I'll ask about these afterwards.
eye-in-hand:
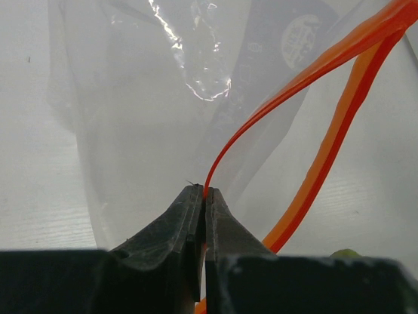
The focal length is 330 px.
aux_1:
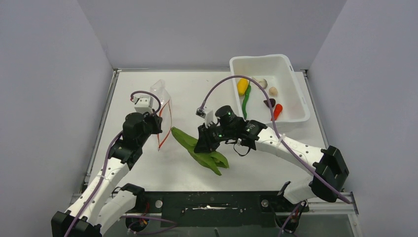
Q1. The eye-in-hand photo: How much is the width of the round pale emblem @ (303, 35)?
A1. around 1.7 inches

